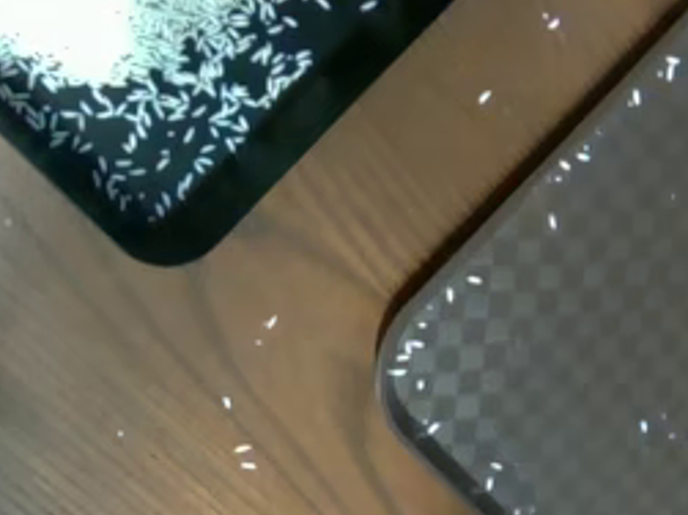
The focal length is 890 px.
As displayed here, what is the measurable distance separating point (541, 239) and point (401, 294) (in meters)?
0.072

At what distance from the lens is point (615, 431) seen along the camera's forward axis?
0.470 metres

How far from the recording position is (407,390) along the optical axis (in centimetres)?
41.8

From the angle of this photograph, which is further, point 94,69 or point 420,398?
point 420,398

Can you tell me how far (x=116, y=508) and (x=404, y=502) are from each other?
0.463ft

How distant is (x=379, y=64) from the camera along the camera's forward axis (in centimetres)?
37.4

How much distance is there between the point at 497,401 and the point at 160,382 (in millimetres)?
166

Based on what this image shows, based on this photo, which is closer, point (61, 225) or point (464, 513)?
point (61, 225)

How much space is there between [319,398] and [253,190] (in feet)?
0.346

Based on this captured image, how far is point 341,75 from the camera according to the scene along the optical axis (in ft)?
1.232

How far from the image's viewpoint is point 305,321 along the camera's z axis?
1.299 ft

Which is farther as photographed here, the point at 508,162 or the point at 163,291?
the point at 508,162

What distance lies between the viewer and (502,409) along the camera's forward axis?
1.448 feet

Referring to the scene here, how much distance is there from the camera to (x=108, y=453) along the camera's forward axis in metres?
0.372

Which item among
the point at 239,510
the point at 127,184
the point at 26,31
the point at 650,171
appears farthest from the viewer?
the point at 650,171

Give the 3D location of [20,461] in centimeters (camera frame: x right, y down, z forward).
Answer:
(-13.7, 8.6, 35.8)

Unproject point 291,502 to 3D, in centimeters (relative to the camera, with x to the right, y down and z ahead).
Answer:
(-2.5, 11.5, 41.1)

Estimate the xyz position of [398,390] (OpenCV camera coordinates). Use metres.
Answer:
(0.024, 0.062, 0.417)

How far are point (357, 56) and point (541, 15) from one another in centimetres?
9.0

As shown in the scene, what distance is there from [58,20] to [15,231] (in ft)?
0.270

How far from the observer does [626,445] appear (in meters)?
0.475

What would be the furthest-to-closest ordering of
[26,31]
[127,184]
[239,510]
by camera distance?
[239,510]
[127,184]
[26,31]

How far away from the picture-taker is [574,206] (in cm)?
43.3
